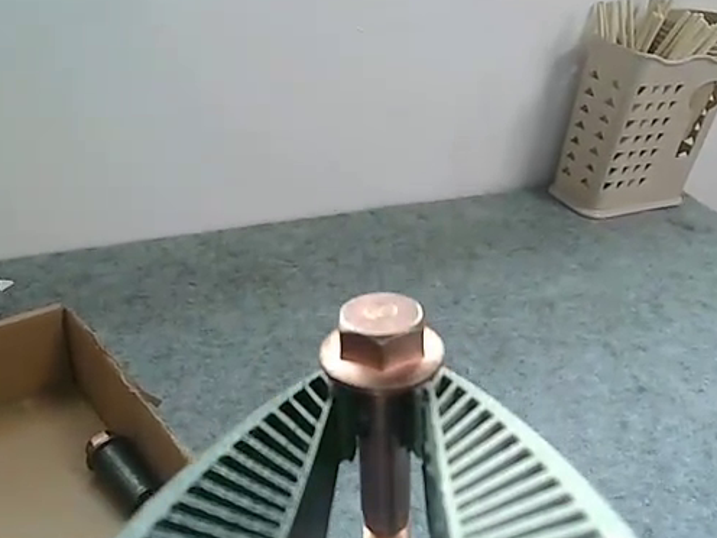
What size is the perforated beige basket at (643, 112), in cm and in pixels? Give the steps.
Actual size ≈ 15.6 cm
Edge pixels: (623, 212), (661, 60)
Apparent size = √((661 − 623)² + (212 − 60)²) = 157 px
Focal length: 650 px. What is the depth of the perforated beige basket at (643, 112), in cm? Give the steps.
Depth = focal length × actual size ÷ apparent size = 650 × 15.6 ÷ 157 = 64.6 cm
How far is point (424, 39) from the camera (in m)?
0.531
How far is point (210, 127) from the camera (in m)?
0.474
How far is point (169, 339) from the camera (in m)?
0.402
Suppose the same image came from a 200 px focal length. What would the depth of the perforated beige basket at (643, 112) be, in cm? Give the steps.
Depth = focal length × actual size ÷ apparent size = 200 × 15.6 ÷ 157 = 19.9 cm
